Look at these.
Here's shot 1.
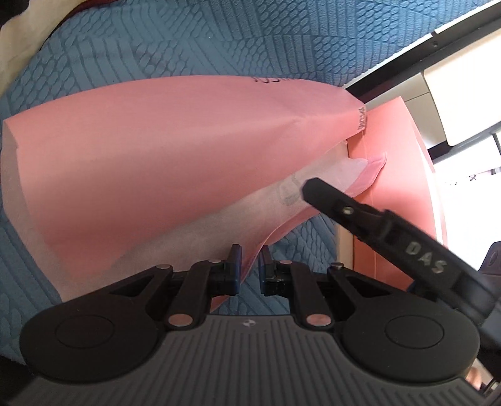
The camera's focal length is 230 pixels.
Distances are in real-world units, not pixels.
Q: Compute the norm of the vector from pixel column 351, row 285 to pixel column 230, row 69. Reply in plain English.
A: It comes to 25 cm.
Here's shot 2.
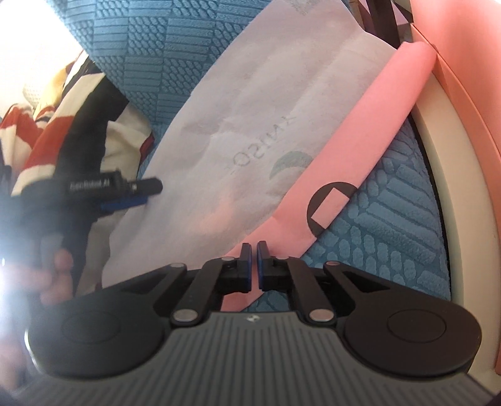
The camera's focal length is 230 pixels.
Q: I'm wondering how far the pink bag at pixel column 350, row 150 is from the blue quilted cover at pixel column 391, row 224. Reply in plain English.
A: Around 6 cm, point to point.
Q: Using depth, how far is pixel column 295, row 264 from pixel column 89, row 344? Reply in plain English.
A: About 8 cm, straight-line.
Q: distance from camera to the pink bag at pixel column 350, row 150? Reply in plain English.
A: Its depth is about 15 cm.
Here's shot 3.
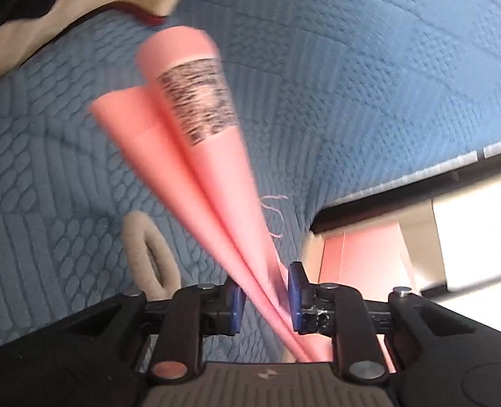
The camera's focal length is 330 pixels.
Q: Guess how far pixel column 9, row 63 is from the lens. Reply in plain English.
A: Estimated at 15 cm.
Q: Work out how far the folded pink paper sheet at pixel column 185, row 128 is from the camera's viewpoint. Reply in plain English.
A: I'd estimate 10 cm.
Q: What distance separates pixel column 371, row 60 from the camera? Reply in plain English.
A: Approximately 33 cm.
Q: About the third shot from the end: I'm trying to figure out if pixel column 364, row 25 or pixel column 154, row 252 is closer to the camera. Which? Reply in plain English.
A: That would be pixel column 154, row 252.
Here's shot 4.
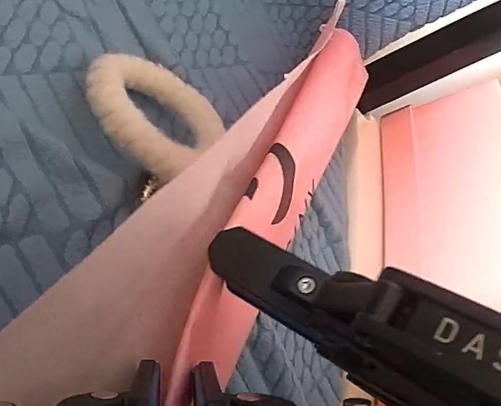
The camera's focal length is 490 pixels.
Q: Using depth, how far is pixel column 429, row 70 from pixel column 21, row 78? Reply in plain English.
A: 31 cm
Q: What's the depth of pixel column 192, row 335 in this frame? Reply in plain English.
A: It's 14 cm away.
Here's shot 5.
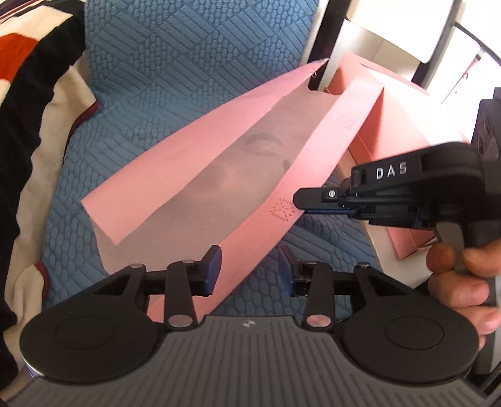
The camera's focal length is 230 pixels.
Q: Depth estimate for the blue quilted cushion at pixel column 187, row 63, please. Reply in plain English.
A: I'd estimate 33 cm.
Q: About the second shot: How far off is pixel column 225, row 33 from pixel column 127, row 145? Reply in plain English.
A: 22 cm or so.
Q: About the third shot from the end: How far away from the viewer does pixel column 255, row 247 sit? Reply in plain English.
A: That's 11 cm.
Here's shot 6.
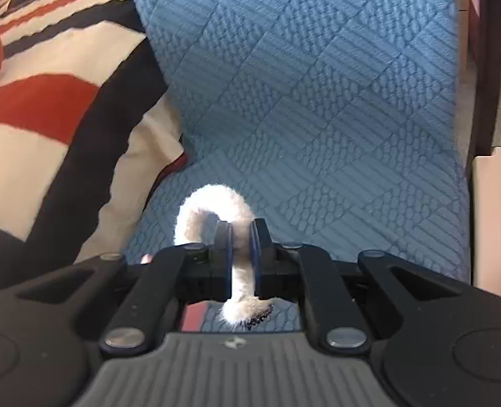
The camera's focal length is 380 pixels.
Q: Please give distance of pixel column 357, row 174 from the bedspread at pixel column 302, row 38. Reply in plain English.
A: My estimate is 15 cm.
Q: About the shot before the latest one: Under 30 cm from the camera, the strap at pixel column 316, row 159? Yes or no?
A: Yes
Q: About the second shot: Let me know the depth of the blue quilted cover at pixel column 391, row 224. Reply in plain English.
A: Around 13 cm.
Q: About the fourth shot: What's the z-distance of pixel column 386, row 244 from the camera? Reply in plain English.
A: 37 cm.
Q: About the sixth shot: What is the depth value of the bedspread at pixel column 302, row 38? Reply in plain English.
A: Roughly 36 cm.
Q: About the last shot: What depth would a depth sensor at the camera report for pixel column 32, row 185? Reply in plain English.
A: Pixel column 32, row 185 sits about 34 cm away.
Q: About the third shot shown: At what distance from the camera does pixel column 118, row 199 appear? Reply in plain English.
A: 23 cm or so.
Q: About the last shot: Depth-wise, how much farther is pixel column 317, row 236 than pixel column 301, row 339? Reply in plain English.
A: Pixel column 317, row 236 is farther by 30 cm.
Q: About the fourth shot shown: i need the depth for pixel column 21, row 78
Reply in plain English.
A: Around 15 cm.
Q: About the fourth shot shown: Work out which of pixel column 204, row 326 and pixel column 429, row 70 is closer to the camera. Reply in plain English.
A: pixel column 204, row 326
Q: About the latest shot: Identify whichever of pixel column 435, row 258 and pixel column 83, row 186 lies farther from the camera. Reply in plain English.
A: Probably pixel column 83, row 186.
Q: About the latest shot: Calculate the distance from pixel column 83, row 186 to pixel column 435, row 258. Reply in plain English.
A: Somewhere around 36 cm.
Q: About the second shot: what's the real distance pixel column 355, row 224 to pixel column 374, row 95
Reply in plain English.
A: I get 10 cm.
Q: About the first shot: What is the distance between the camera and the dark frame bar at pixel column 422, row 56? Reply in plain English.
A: It's about 25 cm away.
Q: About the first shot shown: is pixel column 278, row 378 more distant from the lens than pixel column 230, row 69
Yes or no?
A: No
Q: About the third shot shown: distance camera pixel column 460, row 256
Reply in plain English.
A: About 59 cm from the camera.
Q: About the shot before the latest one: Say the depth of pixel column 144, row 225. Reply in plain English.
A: I'd estimate 21 cm.
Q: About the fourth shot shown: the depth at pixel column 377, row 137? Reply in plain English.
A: About 42 cm from the camera.
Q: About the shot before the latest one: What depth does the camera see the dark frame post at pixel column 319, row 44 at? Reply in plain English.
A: The depth is 34 cm.
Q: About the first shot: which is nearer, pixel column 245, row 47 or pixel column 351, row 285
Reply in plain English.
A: Pixel column 351, row 285 is closest.
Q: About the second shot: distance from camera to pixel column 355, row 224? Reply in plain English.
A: Its depth is about 15 cm.
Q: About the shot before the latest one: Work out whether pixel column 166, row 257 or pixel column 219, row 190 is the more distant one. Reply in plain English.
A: Pixel column 219, row 190 is the farther one.
